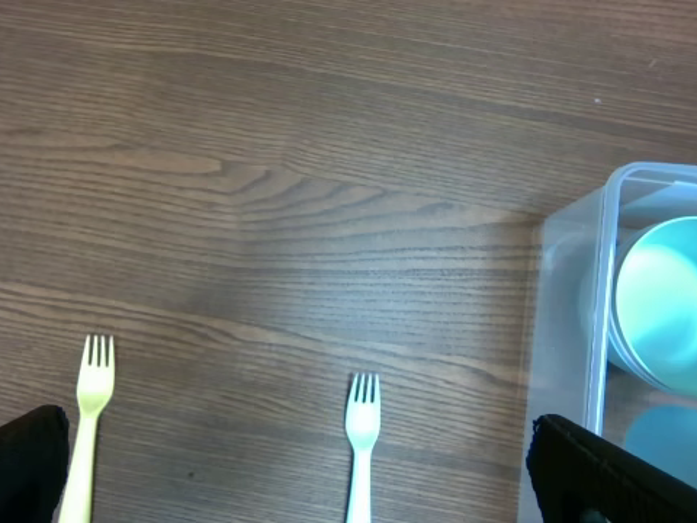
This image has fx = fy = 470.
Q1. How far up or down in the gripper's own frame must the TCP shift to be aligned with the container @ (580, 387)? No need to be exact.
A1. 12 cm down

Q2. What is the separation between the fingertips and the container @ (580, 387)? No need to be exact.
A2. 25 cm

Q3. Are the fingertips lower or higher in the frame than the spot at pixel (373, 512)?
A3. higher

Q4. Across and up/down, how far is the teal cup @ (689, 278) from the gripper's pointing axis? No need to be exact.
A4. 29 cm right, 9 cm down

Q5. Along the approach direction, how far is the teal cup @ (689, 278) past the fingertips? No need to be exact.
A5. 24 cm

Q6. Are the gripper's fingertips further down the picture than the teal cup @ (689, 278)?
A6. yes

